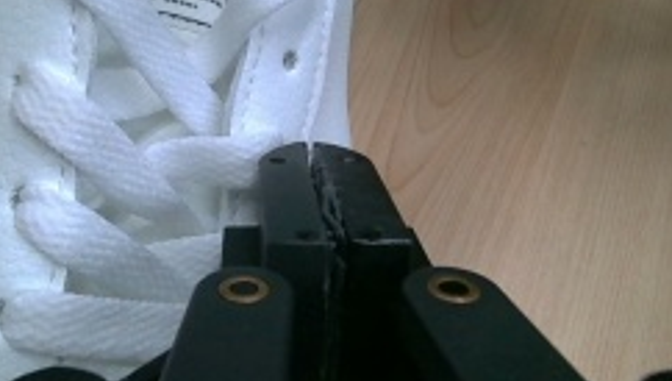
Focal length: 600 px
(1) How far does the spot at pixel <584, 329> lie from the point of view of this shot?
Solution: 0.220 m
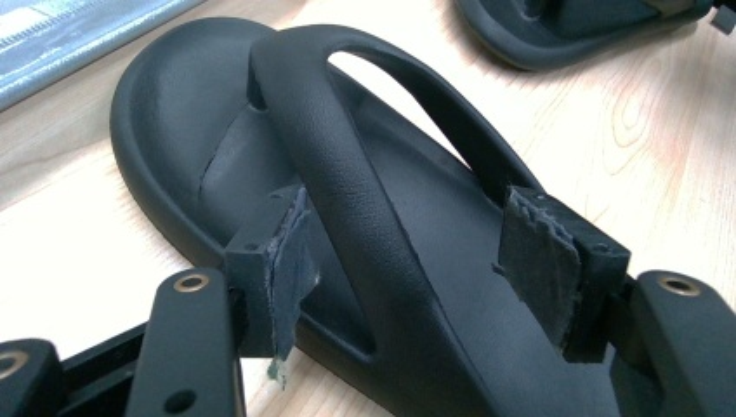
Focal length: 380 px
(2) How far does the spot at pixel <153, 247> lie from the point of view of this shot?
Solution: 0.152 m
